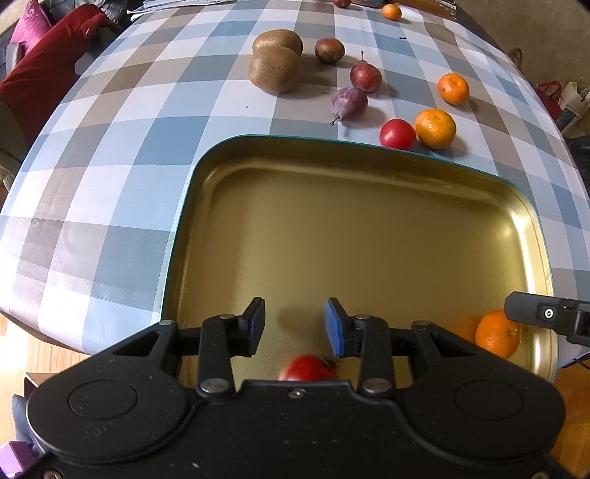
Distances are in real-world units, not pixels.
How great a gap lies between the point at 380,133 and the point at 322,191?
8.1 cm

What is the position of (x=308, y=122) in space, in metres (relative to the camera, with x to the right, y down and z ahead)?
(0.010, -0.114, 0.250)

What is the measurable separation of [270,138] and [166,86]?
195mm

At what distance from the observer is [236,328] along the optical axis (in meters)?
0.11

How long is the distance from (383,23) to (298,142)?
409mm

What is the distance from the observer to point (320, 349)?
0.17m

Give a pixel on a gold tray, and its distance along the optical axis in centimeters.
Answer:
(368, 158), 20.8 centimeters

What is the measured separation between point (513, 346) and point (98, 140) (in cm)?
44.0

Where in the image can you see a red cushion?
[44, 74]

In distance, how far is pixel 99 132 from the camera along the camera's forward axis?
0.24 metres

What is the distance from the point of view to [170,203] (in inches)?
8.26

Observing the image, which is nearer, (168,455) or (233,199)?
(168,455)

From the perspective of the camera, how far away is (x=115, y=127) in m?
0.24

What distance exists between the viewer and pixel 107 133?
23.8 centimetres

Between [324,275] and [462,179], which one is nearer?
[324,275]

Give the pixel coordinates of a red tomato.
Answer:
(308, 368)

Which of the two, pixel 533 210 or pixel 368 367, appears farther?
pixel 533 210

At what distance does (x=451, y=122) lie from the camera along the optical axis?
0.22 meters

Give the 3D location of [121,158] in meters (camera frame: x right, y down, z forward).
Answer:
(-0.176, -0.082, 0.226)

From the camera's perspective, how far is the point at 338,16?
1.210 ft
